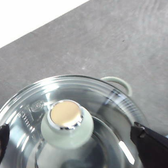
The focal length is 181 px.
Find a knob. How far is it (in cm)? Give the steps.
Position in the image: (67, 123)
Edges: (47, 111), (87, 140)
Size in pixels = sqrt((87 - 47)^2 + (140 - 111)^2) = 49 px
Real size: about 6.3 cm
Distance = focal length * real size / size in pixels = 181 * 6.3 / 49 = 23.3 cm
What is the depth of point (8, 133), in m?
0.130
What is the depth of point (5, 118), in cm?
29.9
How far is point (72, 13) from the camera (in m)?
0.760
